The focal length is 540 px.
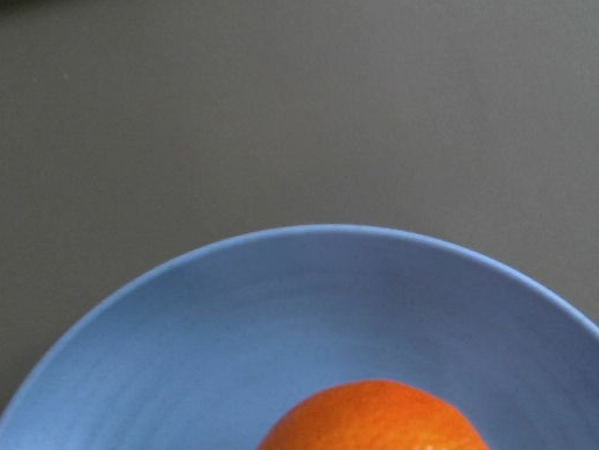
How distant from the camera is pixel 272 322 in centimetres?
17.7

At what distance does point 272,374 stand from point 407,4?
0.140 m

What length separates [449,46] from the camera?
7.61 inches

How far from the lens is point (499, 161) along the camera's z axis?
190 millimetres

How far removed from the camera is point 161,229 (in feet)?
0.647

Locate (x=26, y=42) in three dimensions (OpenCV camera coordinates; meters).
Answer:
(-0.101, -0.068, 0.205)

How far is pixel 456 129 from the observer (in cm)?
19.1

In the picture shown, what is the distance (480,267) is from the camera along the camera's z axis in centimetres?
16.4

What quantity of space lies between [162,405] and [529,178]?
147 mm

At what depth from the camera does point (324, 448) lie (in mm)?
106

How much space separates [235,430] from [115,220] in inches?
3.36

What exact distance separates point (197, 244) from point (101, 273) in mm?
36

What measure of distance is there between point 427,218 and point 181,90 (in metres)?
0.101

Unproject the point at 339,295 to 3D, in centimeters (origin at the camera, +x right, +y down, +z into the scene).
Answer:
(1.3, 2.3, 17.3)

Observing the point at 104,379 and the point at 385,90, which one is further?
the point at 385,90

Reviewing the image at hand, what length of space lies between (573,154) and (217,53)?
134 millimetres

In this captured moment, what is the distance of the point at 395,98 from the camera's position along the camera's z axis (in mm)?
194

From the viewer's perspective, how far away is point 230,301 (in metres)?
0.173

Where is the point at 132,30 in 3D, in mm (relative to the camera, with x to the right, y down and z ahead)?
(-61, -71, 202)

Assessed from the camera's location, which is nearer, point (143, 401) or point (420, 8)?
point (143, 401)
